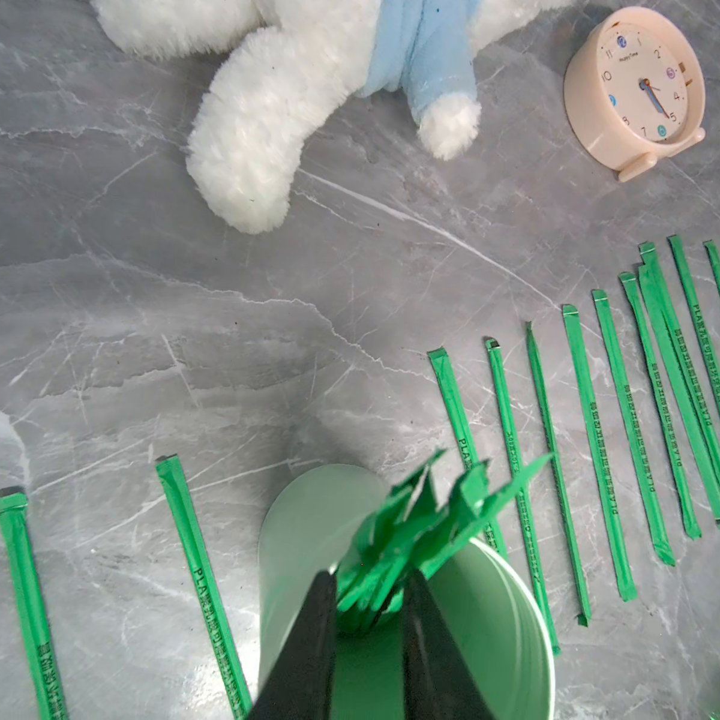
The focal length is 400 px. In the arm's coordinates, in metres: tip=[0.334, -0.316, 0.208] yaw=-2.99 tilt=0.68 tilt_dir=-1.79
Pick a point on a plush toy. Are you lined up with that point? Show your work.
Plush toy: pixel (320, 51)
Going straight down, the gripper lands at: (298, 488)
Offset right in the picture ≈ -0.003 m
Offset up in the picture ≈ 0.235 m
Picture right, in the arm's axes = (cos(yaw), sin(yaw)) = (cos(-2.99), sin(-2.99)) = (-0.989, -0.151)
Picture up, in the arm's axes = (-sin(yaw), cos(yaw)) = (0.151, -0.989)
Move = offset right * picture right + offset up * picture up = -0.003 * (-0.989, -0.151) + 0.235 * (0.151, -0.989) = (0.038, -0.232) m
New position = tip + move = (0.334, -0.316) + (0.038, -0.232) = (0.372, -0.548) m
Distance to move = sqrt(0.038^2 + (-0.232)^2) = 0.235 m
Lined up (within 0.02 m)? 0.235 >= 0.02, so no
